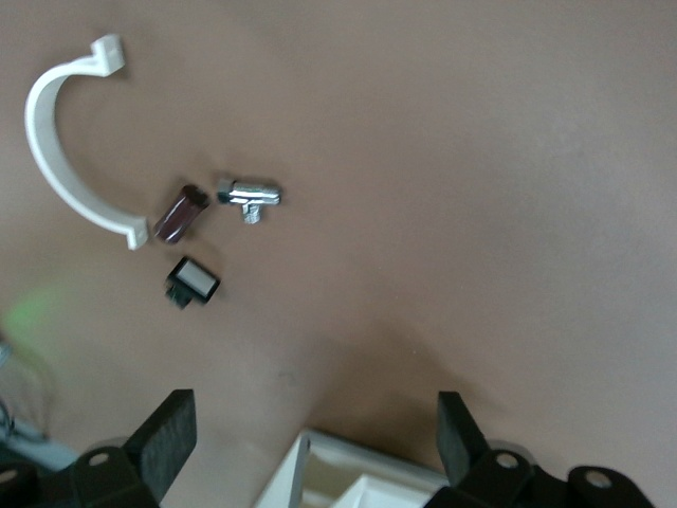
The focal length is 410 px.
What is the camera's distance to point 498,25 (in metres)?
0.30

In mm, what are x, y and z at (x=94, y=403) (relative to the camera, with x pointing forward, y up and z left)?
(643, -230, 391)

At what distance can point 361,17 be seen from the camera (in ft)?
1.00

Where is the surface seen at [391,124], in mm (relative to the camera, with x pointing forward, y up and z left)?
(345, 113, -42)

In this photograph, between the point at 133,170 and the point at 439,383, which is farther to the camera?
the point at 439,383

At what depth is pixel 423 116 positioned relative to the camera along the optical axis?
0.34 metres

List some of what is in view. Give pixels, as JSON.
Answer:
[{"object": "drawer", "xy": [349, 478]}]

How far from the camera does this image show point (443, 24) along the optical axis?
11.82 inches

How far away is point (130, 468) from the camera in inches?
3.96

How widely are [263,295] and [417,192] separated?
0.21 meters

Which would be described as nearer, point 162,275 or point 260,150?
point 260,150

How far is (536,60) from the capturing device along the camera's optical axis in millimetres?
305

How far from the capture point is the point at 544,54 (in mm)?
302

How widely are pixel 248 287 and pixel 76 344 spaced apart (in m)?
0.29

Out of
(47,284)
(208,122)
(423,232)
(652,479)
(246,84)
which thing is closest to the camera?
(246,84)

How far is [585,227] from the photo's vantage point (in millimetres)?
374

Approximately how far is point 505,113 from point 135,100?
318 millimetres

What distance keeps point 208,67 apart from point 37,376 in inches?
22.28
